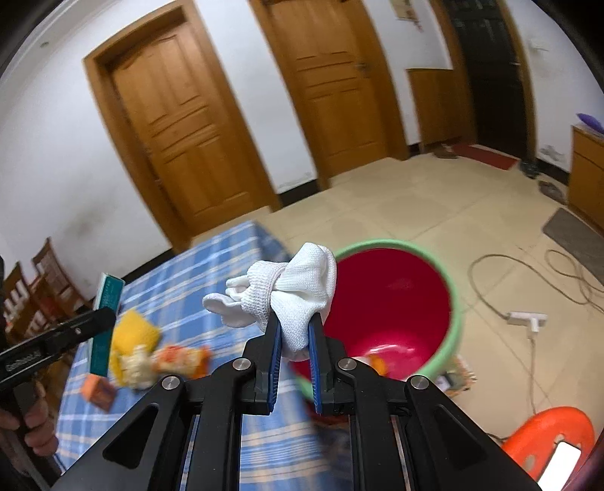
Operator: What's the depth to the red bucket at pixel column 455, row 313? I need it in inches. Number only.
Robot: 8.0
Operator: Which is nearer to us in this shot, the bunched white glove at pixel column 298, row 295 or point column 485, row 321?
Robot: bunched white glove at pixel column 298, row 295
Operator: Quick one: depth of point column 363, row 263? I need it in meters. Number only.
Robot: 0.365
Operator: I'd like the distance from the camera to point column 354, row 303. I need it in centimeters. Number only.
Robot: 40.6
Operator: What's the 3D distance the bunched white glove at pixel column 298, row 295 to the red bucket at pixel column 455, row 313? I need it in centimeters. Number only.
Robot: 19.3
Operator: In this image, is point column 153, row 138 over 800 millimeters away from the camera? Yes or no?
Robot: yes
